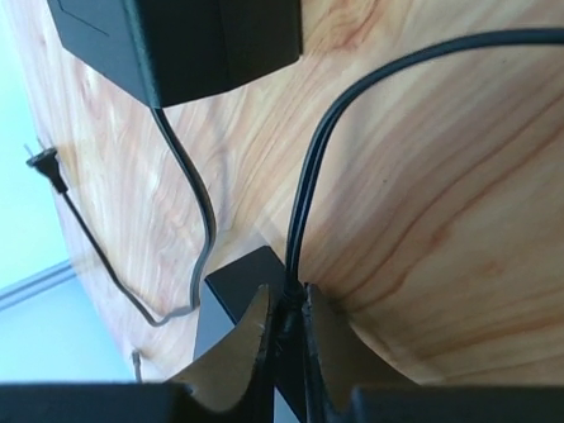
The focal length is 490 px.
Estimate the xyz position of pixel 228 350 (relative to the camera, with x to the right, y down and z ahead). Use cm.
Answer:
(-1.0, 2.6, 9.2)

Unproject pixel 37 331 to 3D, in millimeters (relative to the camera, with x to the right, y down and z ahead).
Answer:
(-466, 229, 935)

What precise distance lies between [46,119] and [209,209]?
1.124 feet

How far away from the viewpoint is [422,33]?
0.266 ft

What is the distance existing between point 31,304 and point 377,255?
39.04 inches

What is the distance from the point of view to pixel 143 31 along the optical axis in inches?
3.38

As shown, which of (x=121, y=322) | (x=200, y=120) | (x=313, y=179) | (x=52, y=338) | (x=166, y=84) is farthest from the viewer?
(x=52, y=338)

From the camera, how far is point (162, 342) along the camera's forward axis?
1.447 feet

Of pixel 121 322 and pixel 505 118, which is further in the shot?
pixel 121 322

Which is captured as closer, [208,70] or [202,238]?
[208,70]

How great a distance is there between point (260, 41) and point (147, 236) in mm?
231

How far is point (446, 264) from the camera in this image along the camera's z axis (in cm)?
9.8

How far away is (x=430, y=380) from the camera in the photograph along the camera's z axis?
4.72 inches

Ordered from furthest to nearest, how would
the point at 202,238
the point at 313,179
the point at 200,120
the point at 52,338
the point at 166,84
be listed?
the point at 52,338
the point at 202,238
the point at 200,120
the point at 313,179
the point at 166,84

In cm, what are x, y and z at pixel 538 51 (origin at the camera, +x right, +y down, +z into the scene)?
(3.5, -2.2, 6.6)

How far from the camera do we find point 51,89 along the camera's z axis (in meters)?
0.368

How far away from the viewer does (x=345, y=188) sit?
116mm

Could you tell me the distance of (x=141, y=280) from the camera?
0.399 metres

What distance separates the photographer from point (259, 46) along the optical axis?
9.9 centimetres

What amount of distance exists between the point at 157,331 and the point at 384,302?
357 millimetres

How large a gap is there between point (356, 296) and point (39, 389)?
0.348 feet
